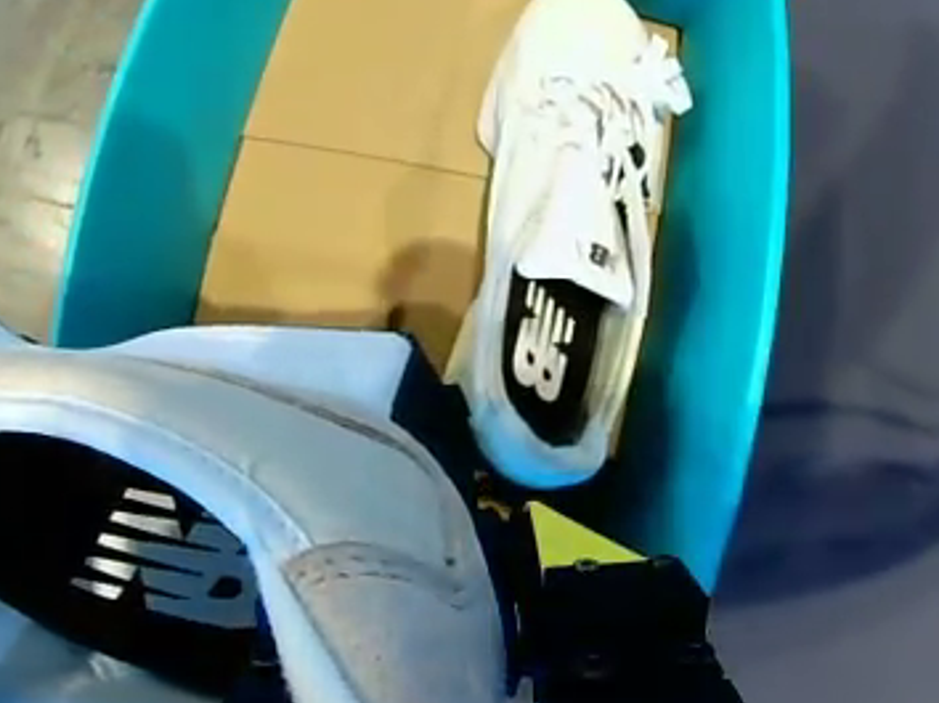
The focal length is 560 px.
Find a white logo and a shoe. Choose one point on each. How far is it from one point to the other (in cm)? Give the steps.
White logo: pixel (545, 332), depth: about 29.3 cm
Shoe: pixel (584, 86), depth: about 26.1 cm
Offset across the image: about 12.4 cm
Depth offset = 29.3 - 26.1 = 3.2 cm
Distance = sqrt(offset across the image^2 + depth offset^2) = sqrt(12.4^2 + 3.2^2) = 12.8 cm
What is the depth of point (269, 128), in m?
0.334
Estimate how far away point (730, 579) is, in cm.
34.2
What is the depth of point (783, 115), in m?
0.217
